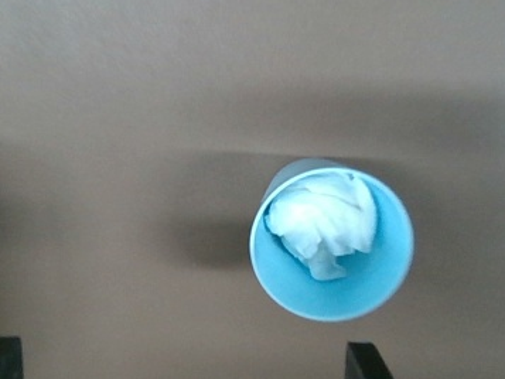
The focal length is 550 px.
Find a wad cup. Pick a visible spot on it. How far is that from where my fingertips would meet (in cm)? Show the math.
Where the fingertips would meet: at (185, 371), depth ≈ 16.4 cm
Wad cup: at (333, 243), depth ≈ 30.1 cm
Forward = object depth − fingertip depth = 30.1 − 16.4 = 13.7 cm
Right of the fingertips ≈ 7.3 cm
Down from the fingertips ≈ -1.9 cm
Straight-line distance = √(forward² + right² + down²) = √(13.7² + 7.3² + (-1.9)²) = 15.6 cm
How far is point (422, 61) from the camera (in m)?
0.320
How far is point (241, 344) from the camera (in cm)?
36.1
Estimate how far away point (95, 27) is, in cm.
32.5
